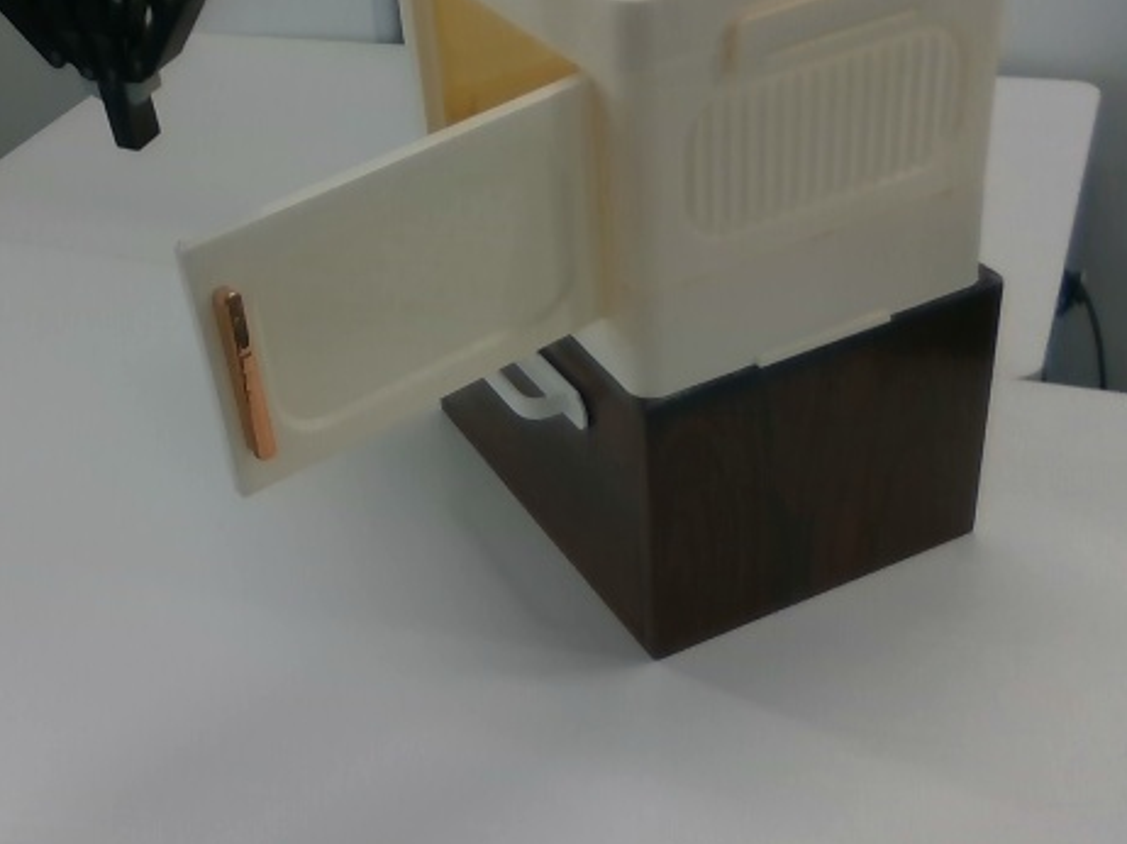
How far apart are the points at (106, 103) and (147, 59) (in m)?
0.044
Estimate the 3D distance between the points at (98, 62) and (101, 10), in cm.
3.6
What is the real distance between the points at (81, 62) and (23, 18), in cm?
3.6
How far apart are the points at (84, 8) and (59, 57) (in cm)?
4.1
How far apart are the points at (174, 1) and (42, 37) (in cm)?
9.0
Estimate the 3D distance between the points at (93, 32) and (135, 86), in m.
0.034
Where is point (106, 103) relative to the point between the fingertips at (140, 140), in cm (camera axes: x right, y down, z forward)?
-1.4, -1.5, -1.9
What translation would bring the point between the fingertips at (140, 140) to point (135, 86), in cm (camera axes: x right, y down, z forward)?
0.2, -2.1, -3.1
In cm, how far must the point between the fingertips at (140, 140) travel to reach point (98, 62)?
4.9
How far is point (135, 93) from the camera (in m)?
0.719
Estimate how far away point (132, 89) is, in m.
0.718
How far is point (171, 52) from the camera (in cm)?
70.9
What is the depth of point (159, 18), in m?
0.675
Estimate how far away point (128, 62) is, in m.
0.708
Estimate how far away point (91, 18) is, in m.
0.690
